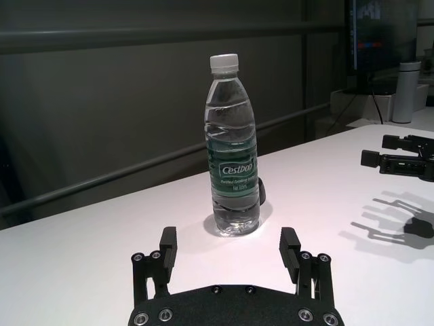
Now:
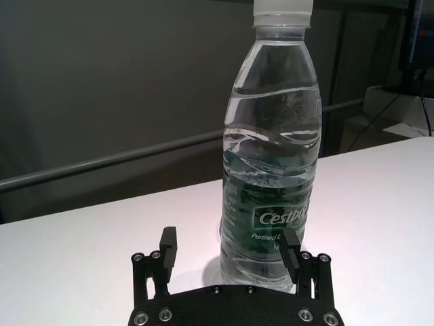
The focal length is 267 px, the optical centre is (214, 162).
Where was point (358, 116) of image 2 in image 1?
[326, 116]
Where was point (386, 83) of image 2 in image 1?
[347, 86]
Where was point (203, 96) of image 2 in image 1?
[193, 114]
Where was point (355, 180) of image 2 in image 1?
[309, 160]
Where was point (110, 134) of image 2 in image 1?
[120, 153]
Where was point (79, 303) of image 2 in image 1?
[131, 241]
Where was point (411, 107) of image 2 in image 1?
[367, 104]
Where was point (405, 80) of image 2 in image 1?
[359, 83]
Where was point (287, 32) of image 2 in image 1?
[228, 75]
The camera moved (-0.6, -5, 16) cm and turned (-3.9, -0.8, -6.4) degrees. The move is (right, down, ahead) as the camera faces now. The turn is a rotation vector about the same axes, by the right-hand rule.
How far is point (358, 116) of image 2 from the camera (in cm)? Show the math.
Match in image 1: (326, 116)
Lens distortion: small
With the camera's turn undone = (326, 116) rotated by (3.9, 0.8, 6.4) degrees = (337, 110)
Parallax in x = 337 - 358 = -21 px
Pixels from centre = 337 - 214 = 123 px
Depth = (focal length · move right - pixels from centre · move ahead) / parallax = (267 · (-0.6) - 123 · 16) / (-21) = (-160.2 - 1968) / (-21) = -2128.2 / (-21) = 101.3 cm
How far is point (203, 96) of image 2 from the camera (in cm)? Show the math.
Match in image 1: (193, 114)
Lens distortion: small
With the camera's turn undone = (193, 114) rotated by (3.9, 0.8, 6.4) degrees = (203, 93)
Parallax in y = 93 - 96 = -3 px, too small to triangulate
Estimated depth ≈ 88.5 cm
